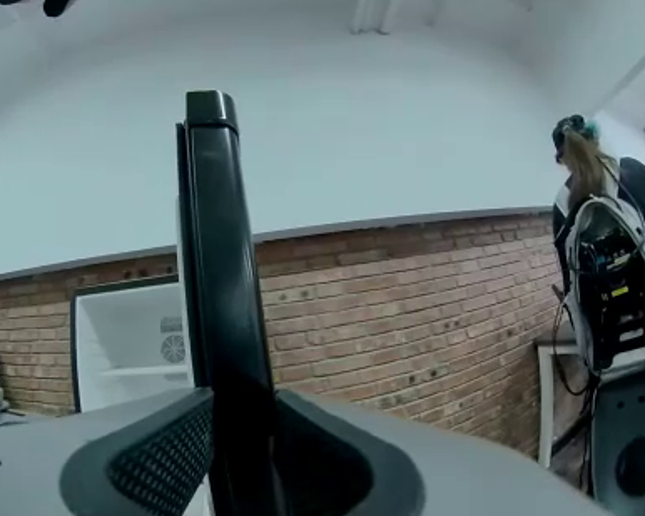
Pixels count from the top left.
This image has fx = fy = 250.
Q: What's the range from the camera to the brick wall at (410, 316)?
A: 109.2 cm
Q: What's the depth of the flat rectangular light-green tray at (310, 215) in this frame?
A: I'd need a view that shows the flat rectangular light-green tray, and this one doesn't.
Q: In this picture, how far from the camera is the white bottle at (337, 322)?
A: This image doesn't seem to have a white bottle in it.
